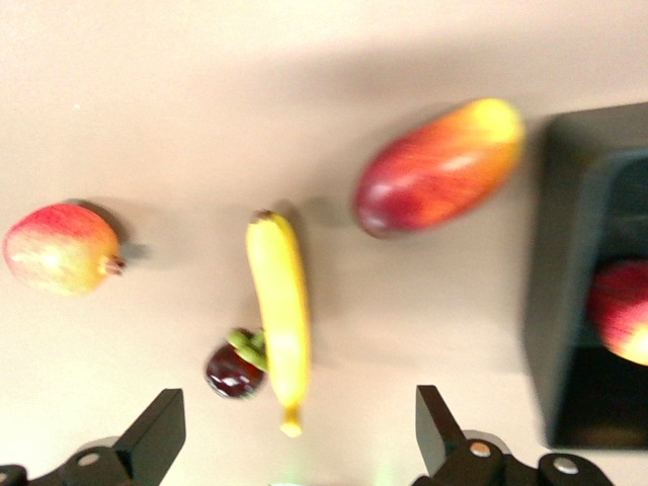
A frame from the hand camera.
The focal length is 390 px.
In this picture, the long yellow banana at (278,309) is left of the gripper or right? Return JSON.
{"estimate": "left"}
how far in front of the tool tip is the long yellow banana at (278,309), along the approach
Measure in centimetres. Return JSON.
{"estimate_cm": 17.3}
